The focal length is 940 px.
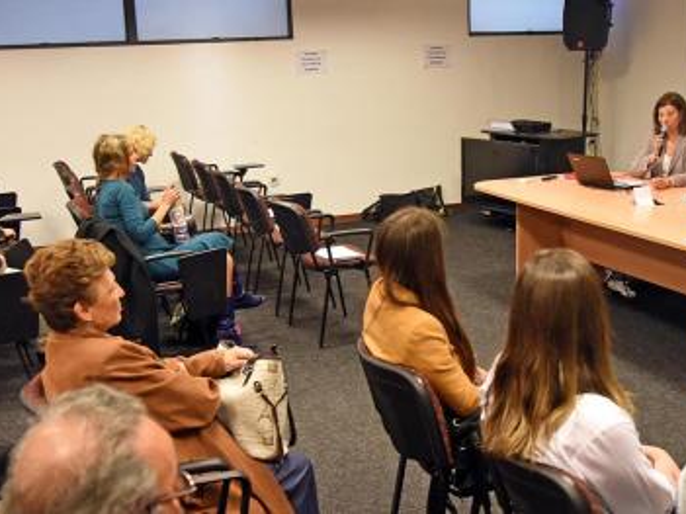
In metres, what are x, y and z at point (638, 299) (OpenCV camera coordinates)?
(1.64, 0.24, 5.12)

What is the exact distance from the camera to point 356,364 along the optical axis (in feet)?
14.4

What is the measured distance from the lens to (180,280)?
4.24 m

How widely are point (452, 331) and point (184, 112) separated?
5203 millimetres

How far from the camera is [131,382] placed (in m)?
2.22

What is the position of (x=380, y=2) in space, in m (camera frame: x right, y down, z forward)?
(0.30, -2.02, 7.50)

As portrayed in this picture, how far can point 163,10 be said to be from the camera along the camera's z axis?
707 cm

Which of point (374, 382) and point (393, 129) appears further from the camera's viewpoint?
point (393, 129)

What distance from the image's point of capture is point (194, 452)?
2.28 m

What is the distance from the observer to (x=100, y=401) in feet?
4.51

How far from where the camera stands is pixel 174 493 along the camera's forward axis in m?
1.40

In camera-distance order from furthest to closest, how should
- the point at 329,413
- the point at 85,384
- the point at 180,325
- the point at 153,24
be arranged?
the point at 153,24
the point at 180,325
the point at 329,413
the point at 85,384

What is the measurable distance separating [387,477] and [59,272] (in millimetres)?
1477

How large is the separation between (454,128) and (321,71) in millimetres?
1269

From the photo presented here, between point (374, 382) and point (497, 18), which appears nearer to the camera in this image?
point (374, 382)

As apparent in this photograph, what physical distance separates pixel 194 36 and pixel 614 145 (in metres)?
3.68

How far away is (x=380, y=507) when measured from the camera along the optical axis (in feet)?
10.1

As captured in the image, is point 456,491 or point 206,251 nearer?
point 456,491

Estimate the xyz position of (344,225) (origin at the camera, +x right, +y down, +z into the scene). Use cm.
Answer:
(2, -26, 779)

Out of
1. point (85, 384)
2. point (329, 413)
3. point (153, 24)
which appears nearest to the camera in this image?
point (85, 384)

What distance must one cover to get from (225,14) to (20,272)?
374 centimetres

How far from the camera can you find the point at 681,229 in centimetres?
385

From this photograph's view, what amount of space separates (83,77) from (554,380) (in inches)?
230
